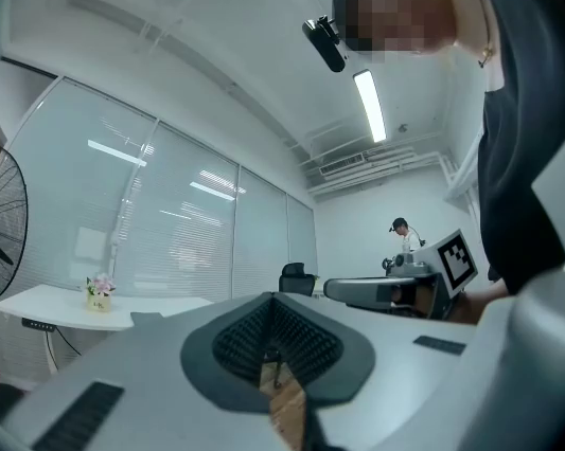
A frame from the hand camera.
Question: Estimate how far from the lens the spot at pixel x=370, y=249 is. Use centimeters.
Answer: The distance from the camera to the spot at pixel x=370, y=249 is 289.3 centimeters.

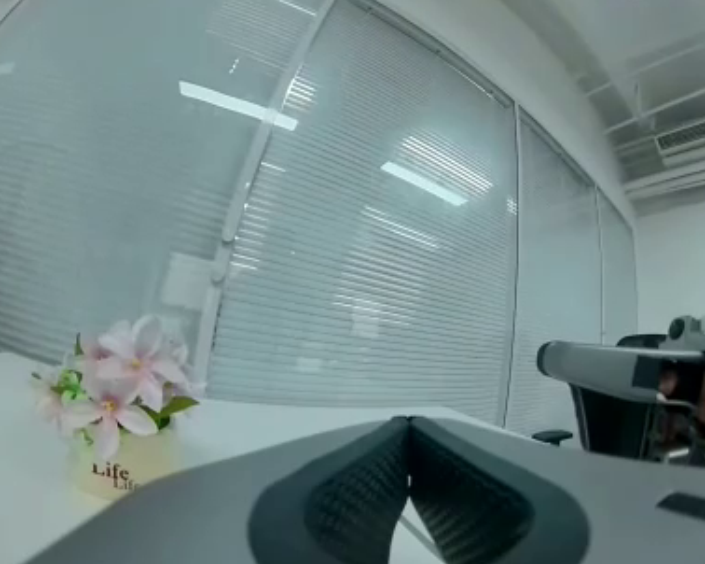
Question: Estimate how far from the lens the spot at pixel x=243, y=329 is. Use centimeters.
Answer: The distance from the camera to the spot at pixel x=243, y=329 is 68.1 centimeters.

